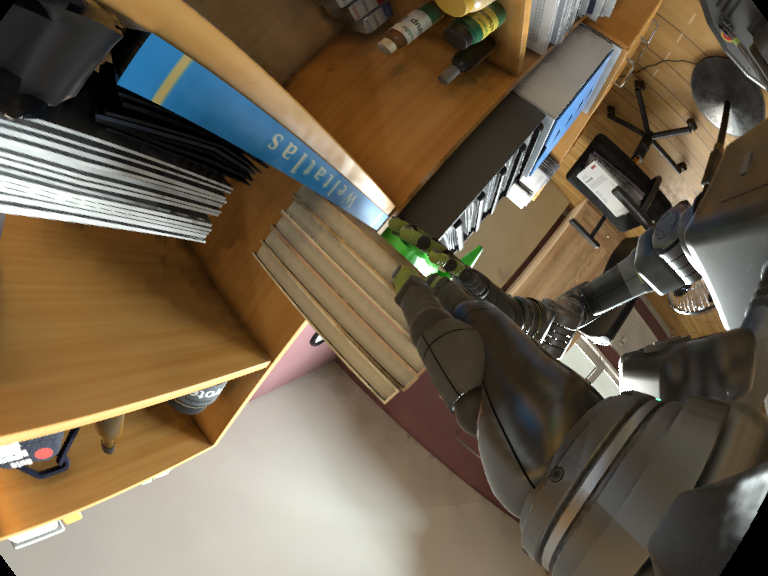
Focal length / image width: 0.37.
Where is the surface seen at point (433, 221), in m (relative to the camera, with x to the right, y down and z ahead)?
(0.069, -0.093, 0.381)

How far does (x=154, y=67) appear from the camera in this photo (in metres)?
0.060

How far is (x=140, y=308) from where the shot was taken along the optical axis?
281mm

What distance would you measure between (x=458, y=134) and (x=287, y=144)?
279mm

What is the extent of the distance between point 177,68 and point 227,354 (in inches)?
14.75

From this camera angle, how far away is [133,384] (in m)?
0.203

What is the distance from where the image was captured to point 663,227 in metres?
0.267

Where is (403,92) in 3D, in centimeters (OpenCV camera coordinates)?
(3.0, -30.4, 36.5)

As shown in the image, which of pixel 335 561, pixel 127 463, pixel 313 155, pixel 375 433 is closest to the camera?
pixel 313 155

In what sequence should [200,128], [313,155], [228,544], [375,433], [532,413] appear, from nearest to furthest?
1. [532,413]
2. [200,128]
3. [313,155]
4. [228,544]
5. [375,433]

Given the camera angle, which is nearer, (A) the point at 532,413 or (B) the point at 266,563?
(A) the point at 532,413

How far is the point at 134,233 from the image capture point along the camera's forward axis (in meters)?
0.362

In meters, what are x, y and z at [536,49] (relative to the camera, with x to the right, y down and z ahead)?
(0.242, -0.379, 0.286)

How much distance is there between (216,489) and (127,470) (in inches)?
46.51

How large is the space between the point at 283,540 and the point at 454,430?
2195 mm

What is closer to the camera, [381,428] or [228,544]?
[228,544]

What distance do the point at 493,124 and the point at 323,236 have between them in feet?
1.050

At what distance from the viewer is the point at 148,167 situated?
0.356ft

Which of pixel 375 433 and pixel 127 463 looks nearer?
pixel 127 463

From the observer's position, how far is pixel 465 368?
9.5 cm

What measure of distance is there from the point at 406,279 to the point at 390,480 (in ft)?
8.388

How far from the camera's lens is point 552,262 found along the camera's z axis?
2.026 m

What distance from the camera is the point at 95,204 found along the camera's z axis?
88 millimetres
